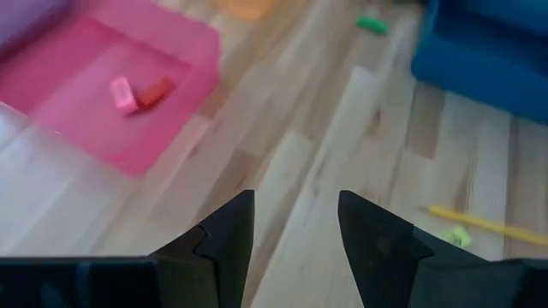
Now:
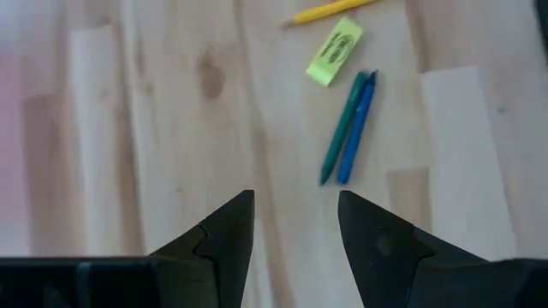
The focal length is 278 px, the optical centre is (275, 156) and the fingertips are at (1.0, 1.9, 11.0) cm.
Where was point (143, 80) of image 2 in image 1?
[315, 183]
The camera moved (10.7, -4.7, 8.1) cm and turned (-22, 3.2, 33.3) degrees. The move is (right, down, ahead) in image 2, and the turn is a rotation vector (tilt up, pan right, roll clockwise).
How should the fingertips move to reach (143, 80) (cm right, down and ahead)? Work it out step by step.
Match in image 1: (315, 183)
Lens distortion: small
Corrected for the turn = (315, 183) rotated by (22, -3.2, -33.3) degrees = (279, 57)
Disparity in x = 279 - 143 = 136 px
Pixels from centre = 279 - 275 = 4 px
Depth = (focal length * move right - pixels from centre * move ahead) / disparity = (278 * 10.7 - 4 * 8.1) / 136 = (2974.6 - 32.4) / 136 = 2942.2 / 136 = 21.6 cm
Right of the camera = (x - centre x) * depth / focal length = (143 - 275) * 21.6 / 278 = -10.3 cm
Down from the camera = (y - centre y) * depth / focal length = (80 - 156) * 21.6 / 278 = -5.9 cm
Offset = (right, down, depth) - fingertips = (-10.3, -5.9, 21.6) - (1.0, 1.9, 11.0) = (-11.3, -7.8, 10.6) cm
Would closing now pinch that exact spot? no
